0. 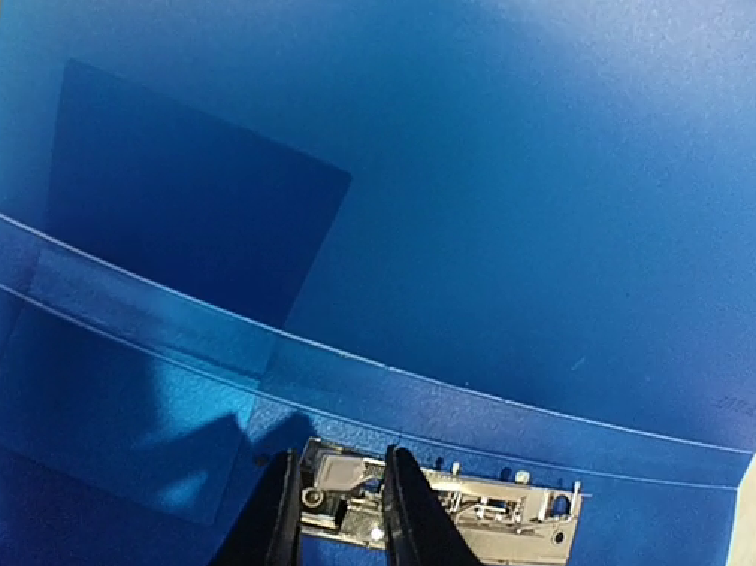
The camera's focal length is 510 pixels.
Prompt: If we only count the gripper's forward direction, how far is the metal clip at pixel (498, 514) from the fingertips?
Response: 1.9cm

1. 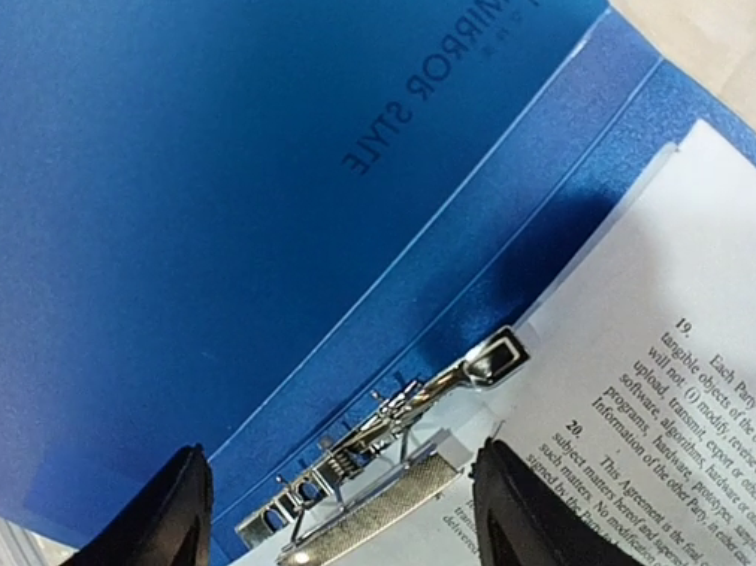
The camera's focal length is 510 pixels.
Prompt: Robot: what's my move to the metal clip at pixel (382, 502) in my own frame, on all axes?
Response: 1.2cm right; 4.5cm down; 2.0cm forward

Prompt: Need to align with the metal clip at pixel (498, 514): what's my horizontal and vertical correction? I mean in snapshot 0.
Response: 5.0cm right; 5.6cm down

